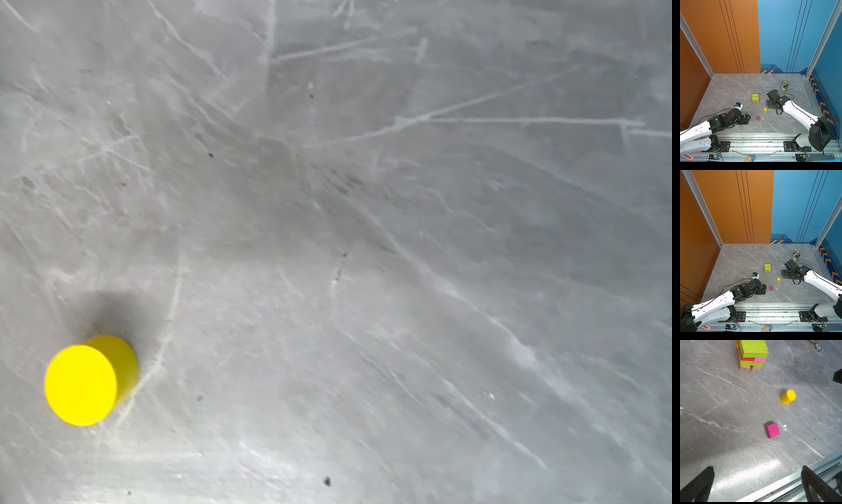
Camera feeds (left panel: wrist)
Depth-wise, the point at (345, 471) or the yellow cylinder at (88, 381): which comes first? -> yellow cylinder at (88, 381)
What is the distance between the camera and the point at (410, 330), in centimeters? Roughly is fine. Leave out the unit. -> 22
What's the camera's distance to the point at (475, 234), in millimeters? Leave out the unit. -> 223
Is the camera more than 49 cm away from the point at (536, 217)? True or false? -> False.
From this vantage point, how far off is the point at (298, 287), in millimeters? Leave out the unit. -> 212
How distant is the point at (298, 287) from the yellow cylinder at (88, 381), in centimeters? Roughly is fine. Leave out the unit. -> 10
